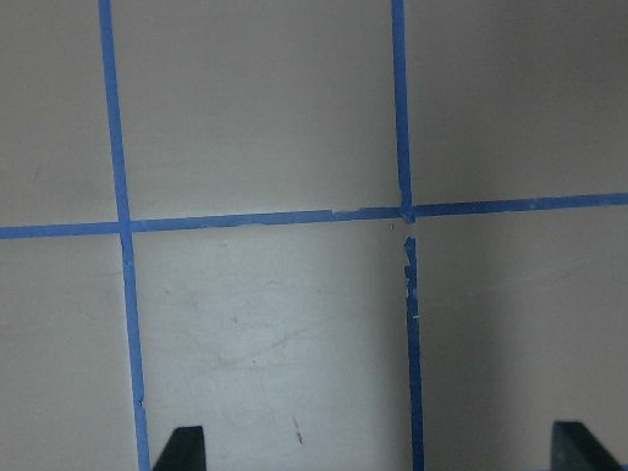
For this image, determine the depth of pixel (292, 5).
Around 0.437m
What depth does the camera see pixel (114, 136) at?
Around 0.456m
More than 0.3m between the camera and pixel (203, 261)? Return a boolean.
True
